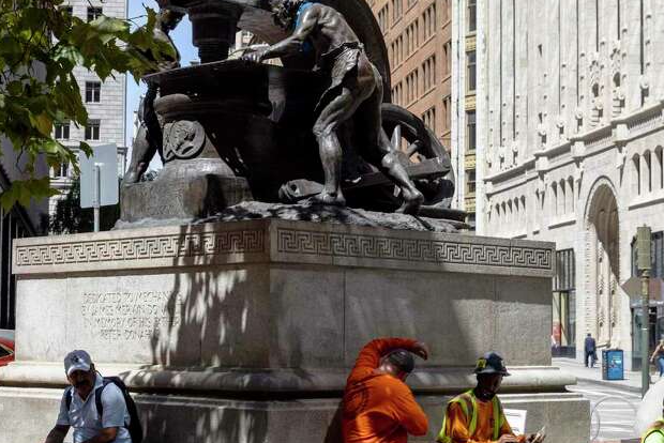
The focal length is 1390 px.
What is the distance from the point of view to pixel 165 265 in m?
10.3

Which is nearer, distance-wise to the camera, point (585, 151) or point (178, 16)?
point (178, 16)

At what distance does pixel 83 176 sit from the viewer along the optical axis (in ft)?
48.4

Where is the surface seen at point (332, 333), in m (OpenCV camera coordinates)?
(0.00, 0.79, 9.85)

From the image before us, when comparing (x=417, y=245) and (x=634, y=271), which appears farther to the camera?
(x=634, y=271)

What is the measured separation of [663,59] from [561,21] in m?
13.6

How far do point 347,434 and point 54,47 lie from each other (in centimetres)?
313

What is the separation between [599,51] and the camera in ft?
203

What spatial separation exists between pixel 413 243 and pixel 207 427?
2173mm

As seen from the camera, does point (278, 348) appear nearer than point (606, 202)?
Yes

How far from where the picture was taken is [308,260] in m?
9.65

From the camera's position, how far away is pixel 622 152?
195 ft

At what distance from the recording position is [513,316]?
1137 centimetres

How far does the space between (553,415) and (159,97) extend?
417cm

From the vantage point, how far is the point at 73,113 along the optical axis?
28.3 ft

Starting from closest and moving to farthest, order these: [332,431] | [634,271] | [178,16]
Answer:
[332,431] → [178,16] → [634,271]

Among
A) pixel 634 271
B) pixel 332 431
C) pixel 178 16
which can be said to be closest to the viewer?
pixel 332 431

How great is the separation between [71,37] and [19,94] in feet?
1.64

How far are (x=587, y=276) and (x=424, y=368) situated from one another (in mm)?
55431

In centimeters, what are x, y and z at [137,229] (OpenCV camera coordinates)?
(-149, 6, 1062)

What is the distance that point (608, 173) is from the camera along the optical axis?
6077cm

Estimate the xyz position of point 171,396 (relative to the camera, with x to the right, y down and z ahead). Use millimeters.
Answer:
(-1151, 1260, 9948)

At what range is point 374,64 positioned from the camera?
39.9 ft
